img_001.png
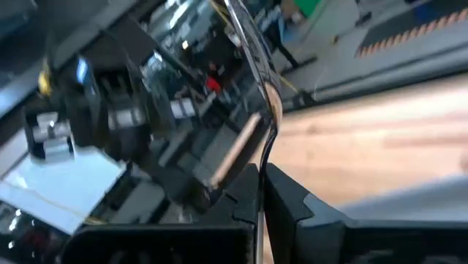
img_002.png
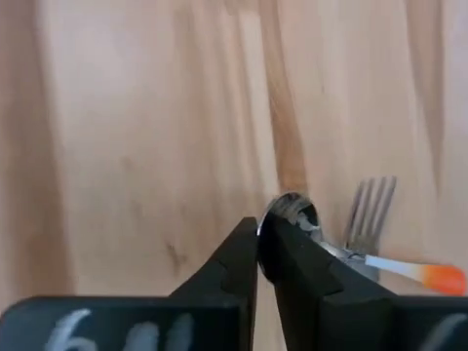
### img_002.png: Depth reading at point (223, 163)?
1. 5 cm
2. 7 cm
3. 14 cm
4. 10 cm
3

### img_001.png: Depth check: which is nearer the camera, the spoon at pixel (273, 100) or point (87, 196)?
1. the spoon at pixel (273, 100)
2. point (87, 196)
1

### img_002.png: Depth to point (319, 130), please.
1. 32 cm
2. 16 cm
2

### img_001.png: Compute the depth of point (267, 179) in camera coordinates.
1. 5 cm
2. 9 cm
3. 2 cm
2

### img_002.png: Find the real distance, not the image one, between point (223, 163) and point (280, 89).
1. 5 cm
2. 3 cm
1

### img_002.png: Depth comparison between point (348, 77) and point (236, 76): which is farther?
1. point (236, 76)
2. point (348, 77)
2

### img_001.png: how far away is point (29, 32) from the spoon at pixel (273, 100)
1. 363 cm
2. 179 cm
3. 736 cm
1

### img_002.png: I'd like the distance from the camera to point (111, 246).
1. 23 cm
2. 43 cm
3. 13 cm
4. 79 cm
3

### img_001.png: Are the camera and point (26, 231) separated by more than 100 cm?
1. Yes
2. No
1

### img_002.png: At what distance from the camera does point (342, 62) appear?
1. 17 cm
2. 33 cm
1

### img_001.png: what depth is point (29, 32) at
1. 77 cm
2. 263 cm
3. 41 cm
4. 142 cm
2

